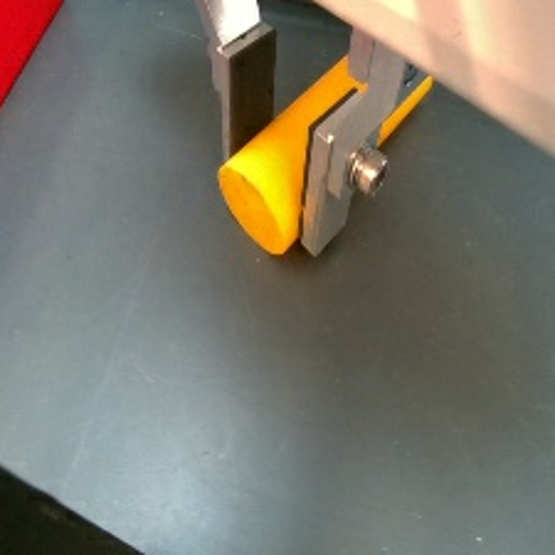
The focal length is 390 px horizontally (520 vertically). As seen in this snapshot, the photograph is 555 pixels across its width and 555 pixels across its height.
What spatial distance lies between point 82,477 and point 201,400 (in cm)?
3.7

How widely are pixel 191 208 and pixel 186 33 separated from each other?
9.7cm

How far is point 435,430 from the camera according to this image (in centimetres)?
12.0

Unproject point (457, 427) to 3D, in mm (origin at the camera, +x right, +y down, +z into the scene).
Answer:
(55, 34, 121)

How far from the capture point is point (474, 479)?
115 millimetres

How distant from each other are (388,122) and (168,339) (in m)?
0.111

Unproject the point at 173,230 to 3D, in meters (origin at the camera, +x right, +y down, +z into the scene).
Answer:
(-0.041, -0.014, 0.149)

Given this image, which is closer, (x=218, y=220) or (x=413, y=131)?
(x=218, y=220)

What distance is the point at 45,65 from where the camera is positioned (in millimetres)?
192

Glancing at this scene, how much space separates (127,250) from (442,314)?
116mm

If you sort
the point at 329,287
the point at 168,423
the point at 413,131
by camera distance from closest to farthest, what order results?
the point at 168,423
the point at 329,287
the point at 413,131

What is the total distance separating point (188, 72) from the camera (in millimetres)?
192

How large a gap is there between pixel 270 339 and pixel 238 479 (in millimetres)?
35

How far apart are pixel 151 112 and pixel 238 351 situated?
4.06 inches

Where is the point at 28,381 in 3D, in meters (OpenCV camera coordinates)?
(-0.081, 0.025, 0.121)

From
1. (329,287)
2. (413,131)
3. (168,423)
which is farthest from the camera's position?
(413,131)

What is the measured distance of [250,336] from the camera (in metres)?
0.131

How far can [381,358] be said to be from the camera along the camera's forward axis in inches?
5.11

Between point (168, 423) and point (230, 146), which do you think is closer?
point (168, 423)

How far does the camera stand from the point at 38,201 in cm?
15.3

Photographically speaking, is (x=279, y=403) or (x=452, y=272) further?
(x=452, y=272)

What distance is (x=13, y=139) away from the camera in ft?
0.551

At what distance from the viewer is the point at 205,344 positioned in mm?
129
